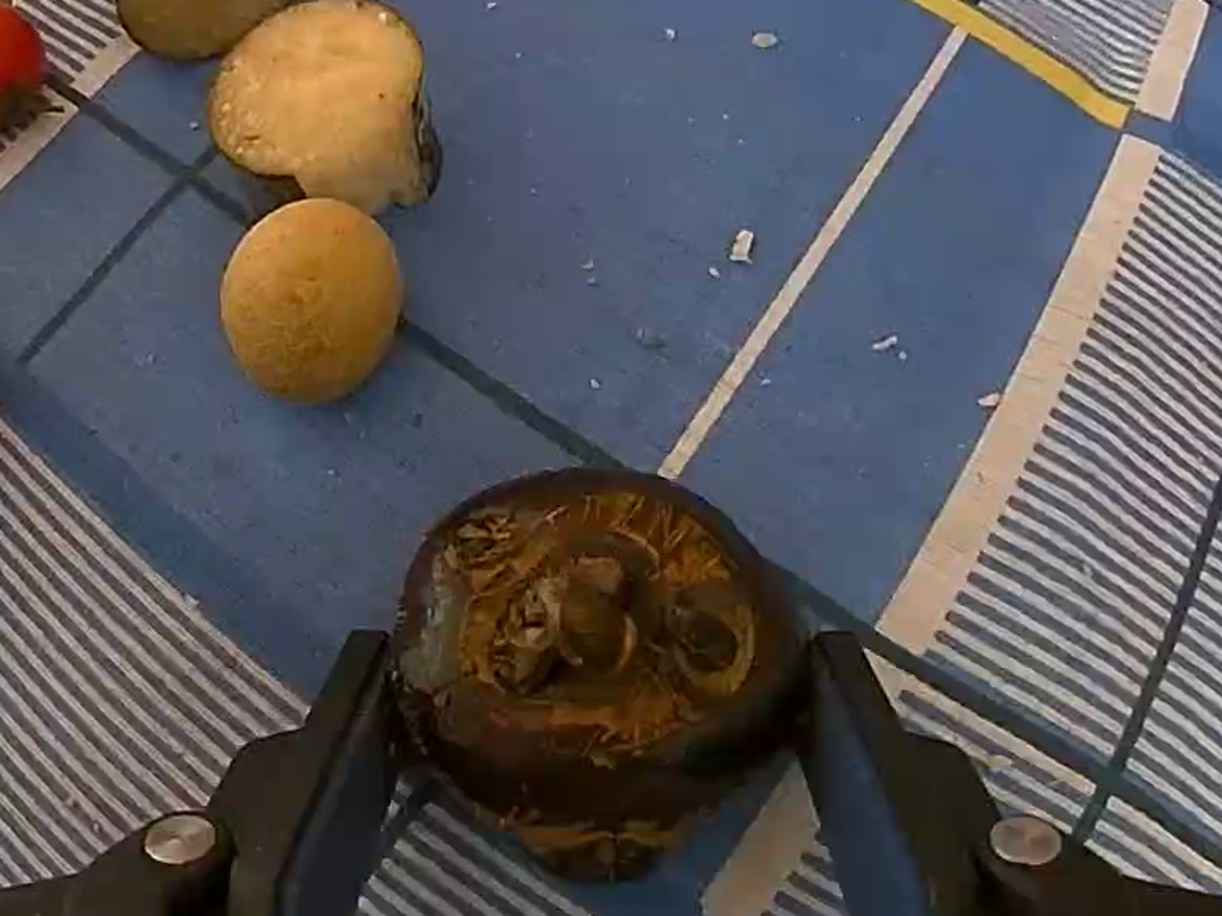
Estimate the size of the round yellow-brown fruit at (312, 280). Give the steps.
Actual span ≈ 2.7 cm
Endpoints: (312, 198), (312, 402)
Span in the image = 402 − 198 = 204 px
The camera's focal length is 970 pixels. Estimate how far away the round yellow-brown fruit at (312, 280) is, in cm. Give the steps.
Depth = focal length × actual span ÷ span in the image = 970 × 2.7 ÷ 204 = 12.8 cm
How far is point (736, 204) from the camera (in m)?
0.146
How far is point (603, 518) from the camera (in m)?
0.107
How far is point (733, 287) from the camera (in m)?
0.141
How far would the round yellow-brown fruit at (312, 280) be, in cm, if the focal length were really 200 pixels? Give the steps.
Depth = focal length × actual span ÷ span in the image = 200 × 2.7 ÷ 204 = 2.6 cm
